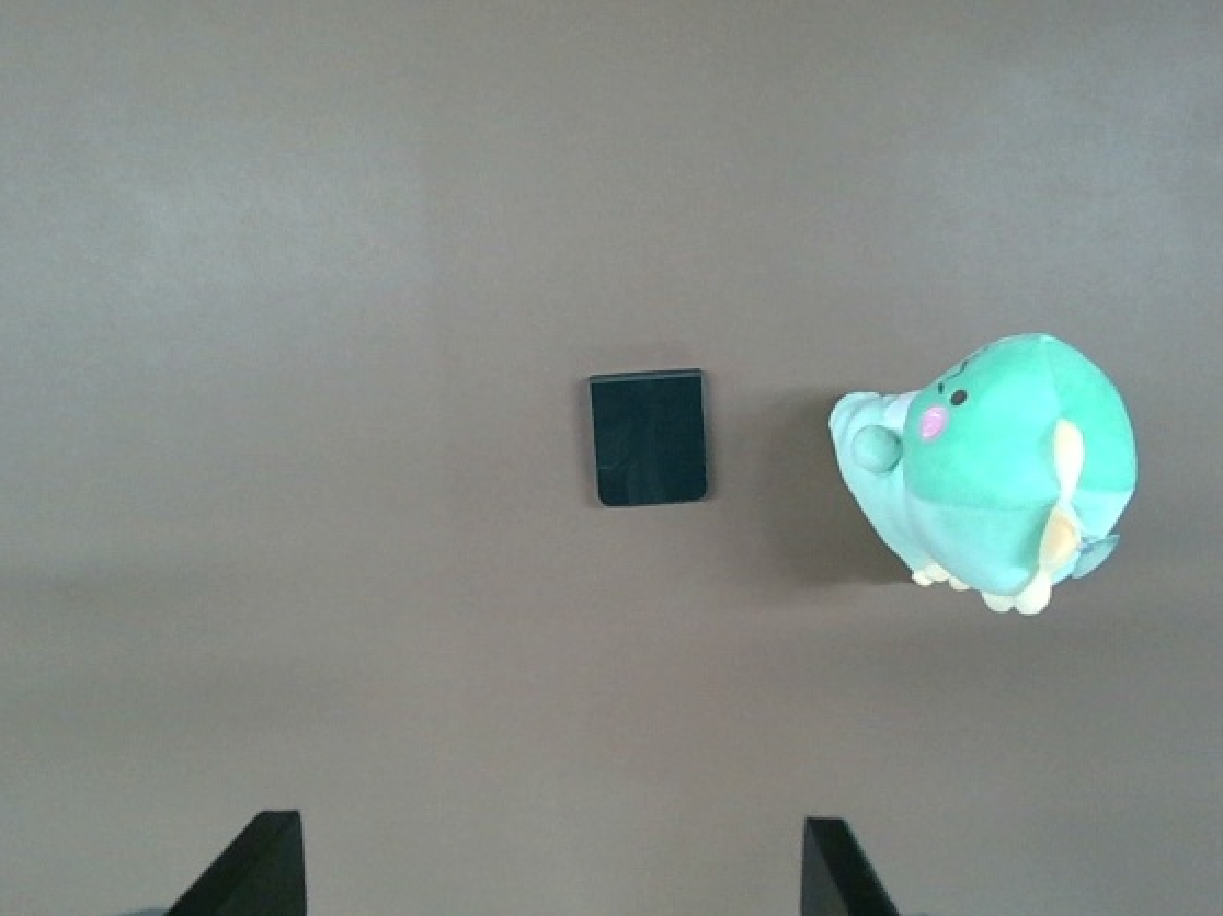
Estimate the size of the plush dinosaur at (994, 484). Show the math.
Actual size: about 14.8 cm
Endpoints: (875, 527), (1131, 436)
Apparent size = sqrt((1131 - 875)^2 + (527 - 436)^2) = 272 px
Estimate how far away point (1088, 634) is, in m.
0.581
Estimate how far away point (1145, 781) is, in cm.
60.4
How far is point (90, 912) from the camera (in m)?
0.638
